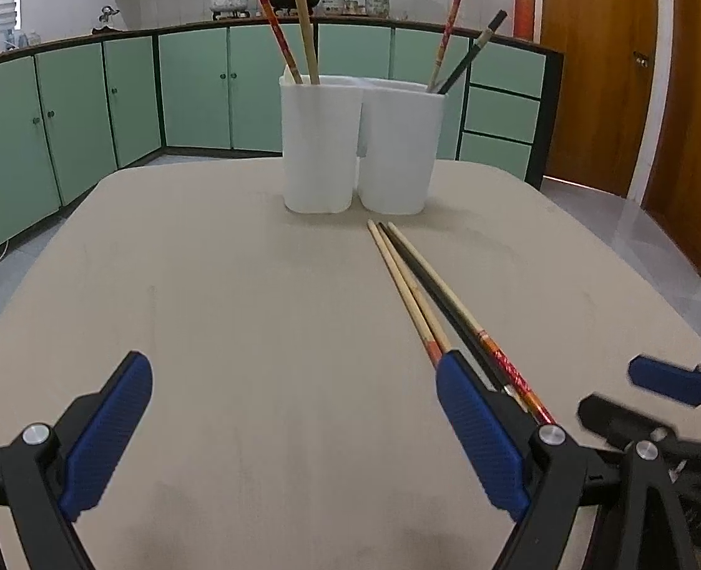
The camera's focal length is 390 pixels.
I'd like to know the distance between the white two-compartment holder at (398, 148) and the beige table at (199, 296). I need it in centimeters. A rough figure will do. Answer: 21 cm.
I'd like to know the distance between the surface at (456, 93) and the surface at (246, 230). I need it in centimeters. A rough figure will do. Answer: 162 cm.
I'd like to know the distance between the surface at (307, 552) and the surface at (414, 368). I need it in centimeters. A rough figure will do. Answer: 12 cm.
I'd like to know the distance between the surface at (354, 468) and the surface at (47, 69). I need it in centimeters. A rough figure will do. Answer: 169 cm.
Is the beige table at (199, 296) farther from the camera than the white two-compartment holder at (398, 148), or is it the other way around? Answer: The white two-compartment holder.
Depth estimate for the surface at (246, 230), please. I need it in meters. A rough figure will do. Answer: 0.32 m.
